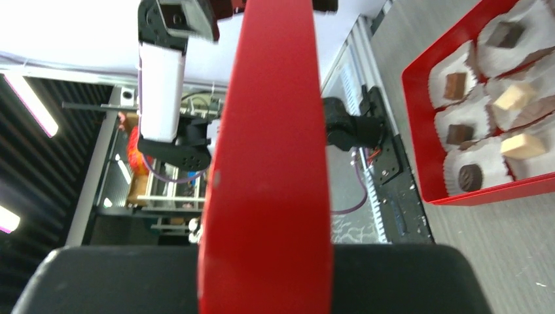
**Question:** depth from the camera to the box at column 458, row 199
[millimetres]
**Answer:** 320

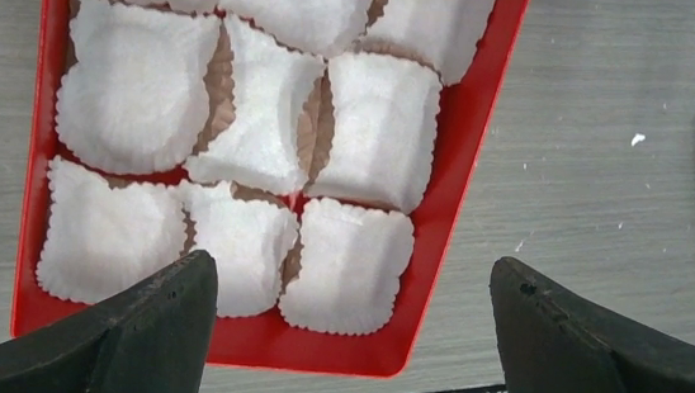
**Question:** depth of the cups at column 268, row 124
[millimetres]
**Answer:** 290

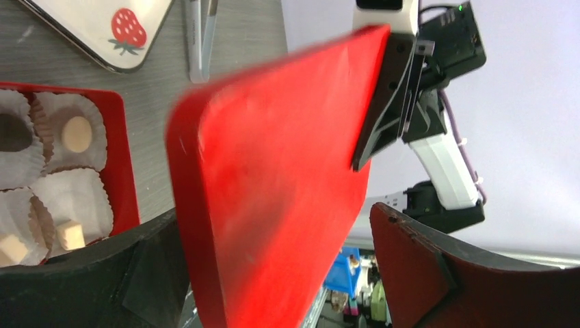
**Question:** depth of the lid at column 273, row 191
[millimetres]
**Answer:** 120

